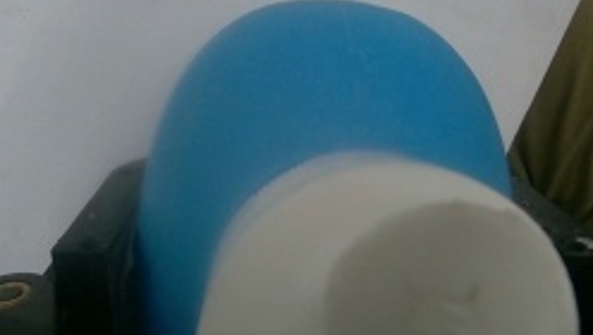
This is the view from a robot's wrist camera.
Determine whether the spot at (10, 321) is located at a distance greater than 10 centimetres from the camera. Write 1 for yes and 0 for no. 0
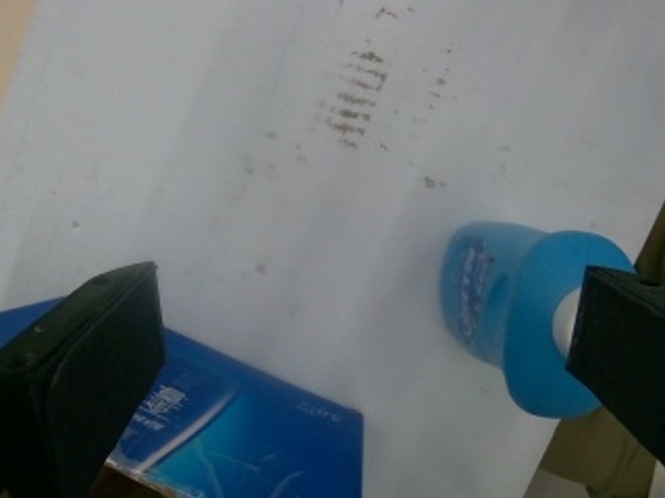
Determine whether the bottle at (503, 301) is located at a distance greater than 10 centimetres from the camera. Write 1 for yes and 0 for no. 1
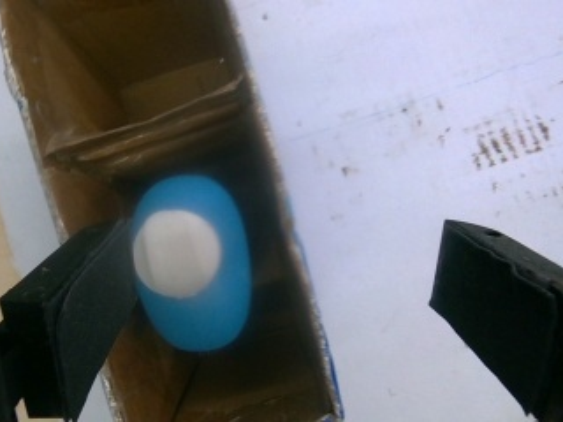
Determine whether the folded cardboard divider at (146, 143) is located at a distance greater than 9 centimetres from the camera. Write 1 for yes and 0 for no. 1
